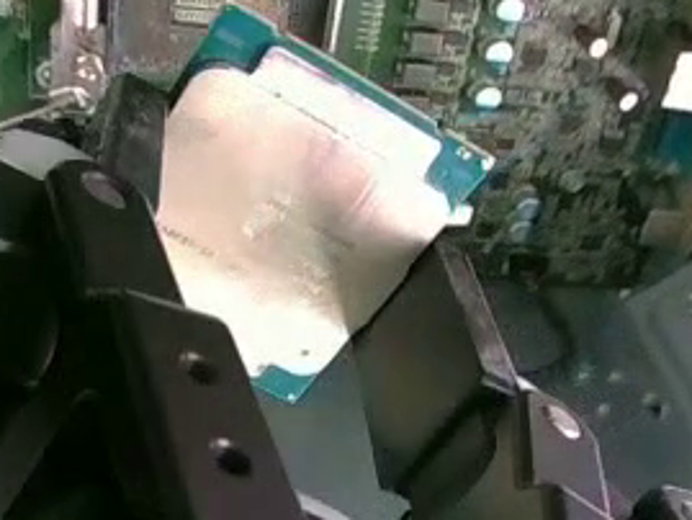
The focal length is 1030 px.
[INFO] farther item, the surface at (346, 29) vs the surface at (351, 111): The surface at (346, 29)
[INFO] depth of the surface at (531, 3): 325 mm
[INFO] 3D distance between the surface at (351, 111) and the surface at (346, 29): 189 mm
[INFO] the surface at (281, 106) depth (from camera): 138 mm
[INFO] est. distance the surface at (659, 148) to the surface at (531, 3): 67 mm
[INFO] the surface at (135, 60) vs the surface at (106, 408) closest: The surface at (106, 408)
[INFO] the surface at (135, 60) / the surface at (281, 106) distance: 192 mm
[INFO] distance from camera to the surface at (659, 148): 351 mm
